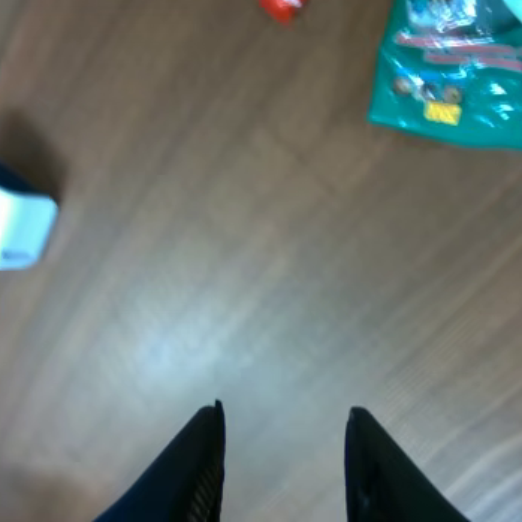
which direction should the robot hand go, and how much, to face the green packet seen at 470,90 straight on
Give it in centimeters. Digits only. Positive means right and up.
=> (12.5, 3.4)
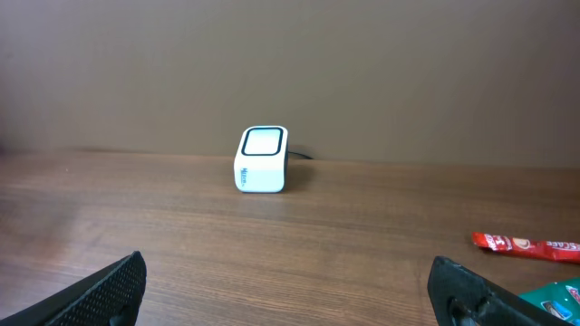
which direction should the robot hand go, and how much, to face the green packet seen at 555,298 straight on
Give it in centimeters. Digits only. Use signs: + is right and up.
=> (22.9, -13.9)
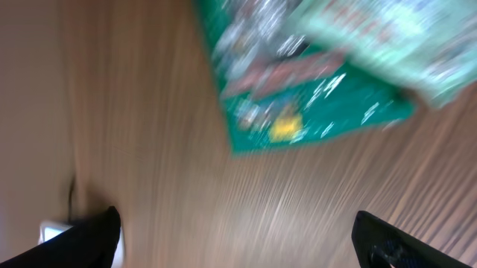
which direction should the robot hand go, and how much, to face the green packet seen at 335,104 straight on
Give it in centimeters. Digits only. Count right and up as positive.
=> (7.5, 1.5)
